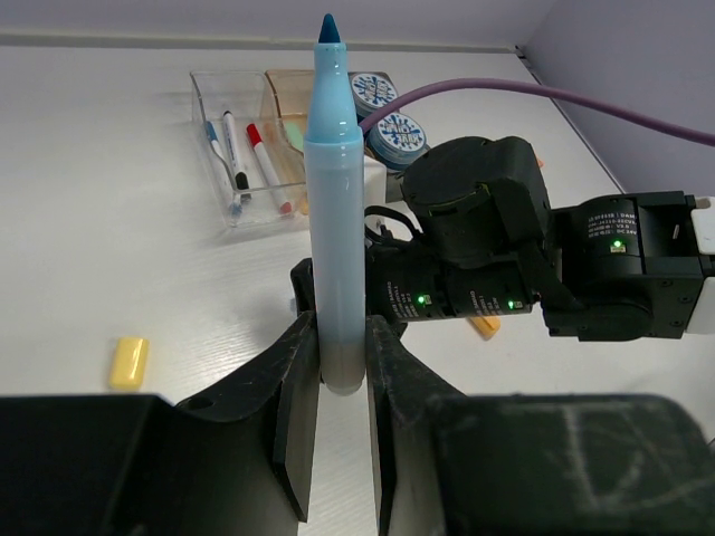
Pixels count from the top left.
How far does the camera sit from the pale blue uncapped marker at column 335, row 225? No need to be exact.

About 4 in

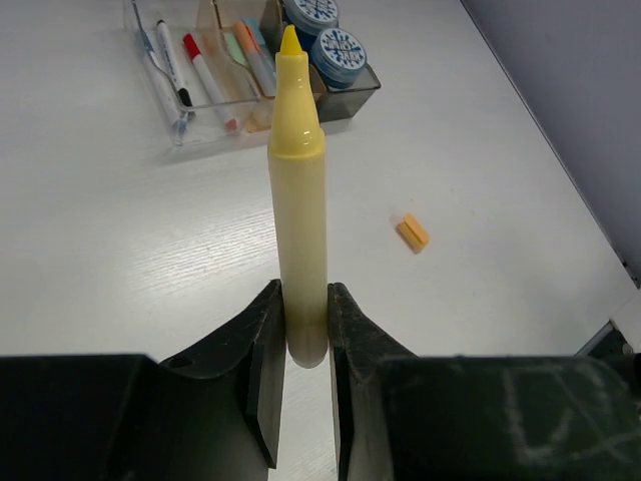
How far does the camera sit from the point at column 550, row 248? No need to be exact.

About 24 in

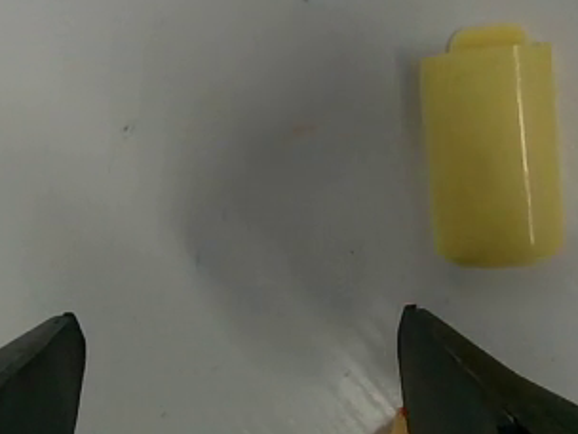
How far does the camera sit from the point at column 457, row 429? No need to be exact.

About 4 in

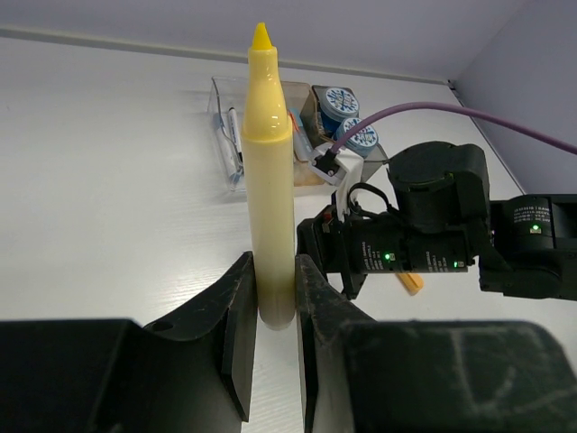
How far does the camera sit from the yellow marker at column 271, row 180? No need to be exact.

About 4 in

